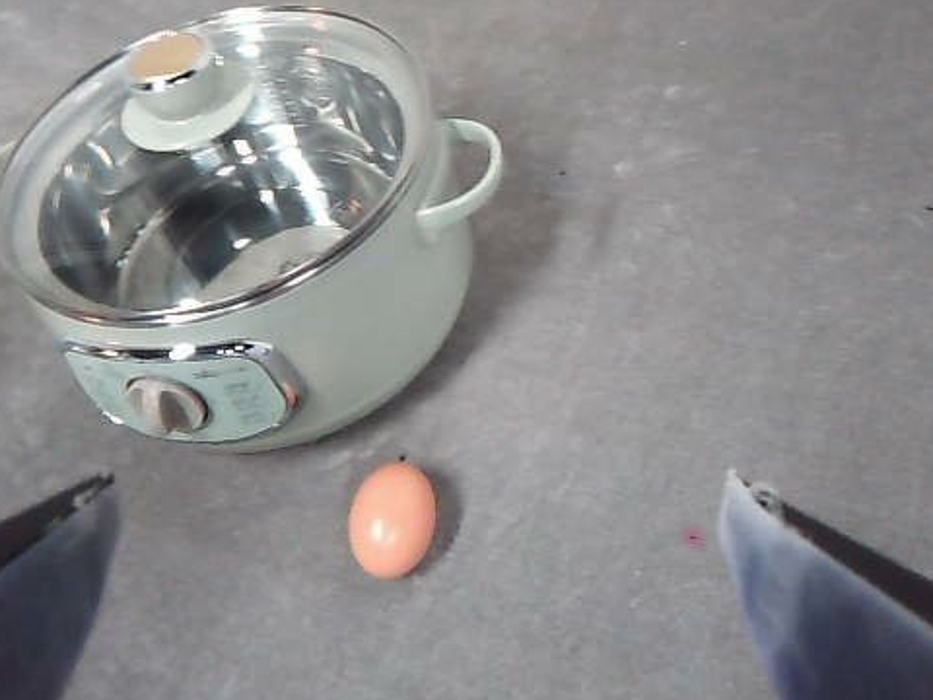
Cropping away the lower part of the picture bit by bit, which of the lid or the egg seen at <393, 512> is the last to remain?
the lid
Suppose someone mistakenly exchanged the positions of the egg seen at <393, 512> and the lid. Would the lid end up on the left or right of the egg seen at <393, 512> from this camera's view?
right
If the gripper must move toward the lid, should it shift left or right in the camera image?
left
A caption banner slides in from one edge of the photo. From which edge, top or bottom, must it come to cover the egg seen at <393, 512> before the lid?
bottom
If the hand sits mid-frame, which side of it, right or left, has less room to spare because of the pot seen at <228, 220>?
left
